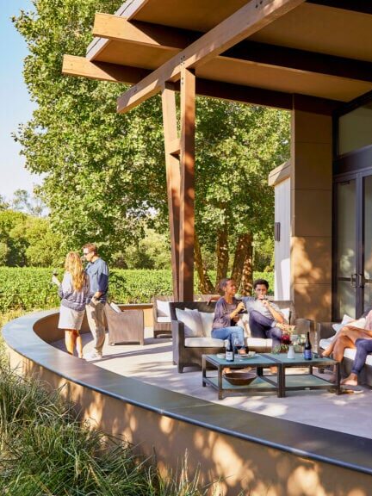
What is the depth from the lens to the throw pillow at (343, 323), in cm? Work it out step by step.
Edges: (333, 328), (351, 316)
True size parallel to the image plane ≈ 27.3 cm
Apparent size = √((351 - 333)² + (328 - 316)²) = 22 px
Focal length ≈ 640 px
Distance from the camera = focal length × true size / apparent size = 640 × 27.3 / 22 = 794.2 cm
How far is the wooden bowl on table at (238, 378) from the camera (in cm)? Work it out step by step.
Edges: (224, 376), (256, 376)
True size parallel to the image plane ≈ 33.0 cm
Apparent size = 256 - 224 = 32 px
Distance from the camera = focal length × true size / apparent size = 640 × 33.0 / 32 = 660.0 cm
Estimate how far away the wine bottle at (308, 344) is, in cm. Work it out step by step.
Edges: (307, 332), (310, 360)
True size parallel to the image plane ≈ 29.4 cm
Apparent size = √((310 - 307)² + (360 - 332)²) = 28 px
Distance from the camera = focal length × true size / apparent size = 640 × 29.4 / 28 = 672.0 cm
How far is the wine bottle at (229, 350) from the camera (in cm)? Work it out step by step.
Edges: (228, 340), (229, 361)
True size parallel to the image plane ≈ 21.9 cm
Apparent size = √((229 - 228)² + (361 - 340)²) = 21 px
Distance from the camera = focal length × true size / apparent size = 640 × 21.9 / 21 = 667.4 cm
